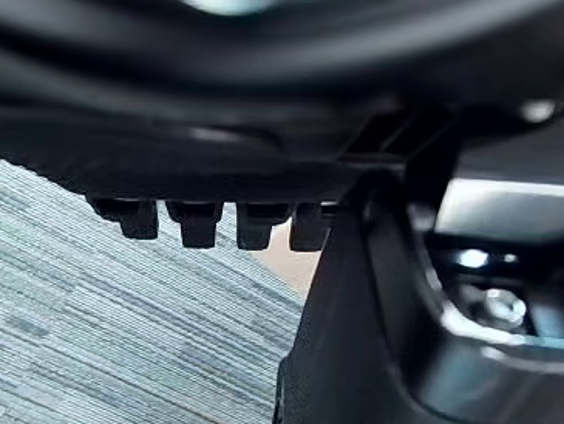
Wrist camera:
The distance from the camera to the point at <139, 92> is 5 cm.
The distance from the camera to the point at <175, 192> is 8 cm.
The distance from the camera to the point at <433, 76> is 5 cm.
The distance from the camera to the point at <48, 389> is 50 cm.
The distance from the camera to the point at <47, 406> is 49 cm.
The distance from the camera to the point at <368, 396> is 5 cm.
